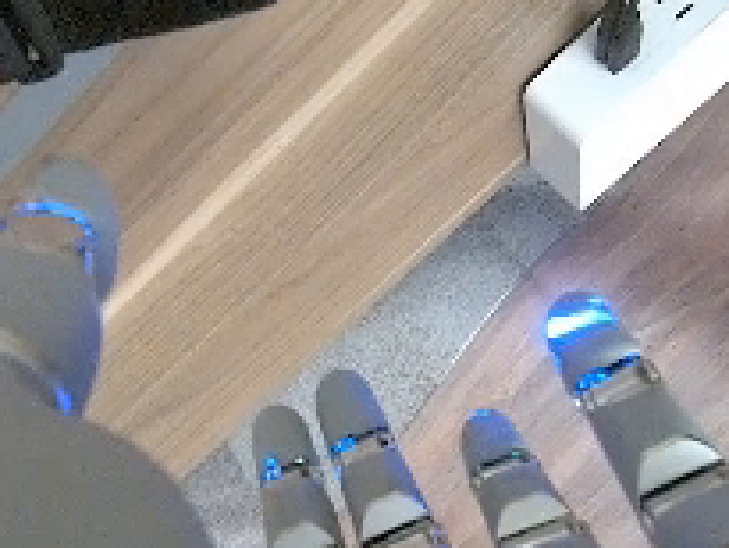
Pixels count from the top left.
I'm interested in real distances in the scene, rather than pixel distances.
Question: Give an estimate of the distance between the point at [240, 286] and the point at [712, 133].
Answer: Best guess: 33.3 cm.

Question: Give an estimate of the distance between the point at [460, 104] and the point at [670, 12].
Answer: Best guess: 10.6 cm.

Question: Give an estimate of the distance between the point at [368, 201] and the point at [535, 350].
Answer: Best guess: 15.1 cm.

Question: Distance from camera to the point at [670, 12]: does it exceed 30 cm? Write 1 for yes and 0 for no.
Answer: 1

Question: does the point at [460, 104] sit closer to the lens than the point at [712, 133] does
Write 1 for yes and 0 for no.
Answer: 1

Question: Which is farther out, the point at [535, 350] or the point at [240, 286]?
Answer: The point at [535, 350] is deeper.

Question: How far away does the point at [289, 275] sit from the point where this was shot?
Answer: Looks like 42.7 cm.

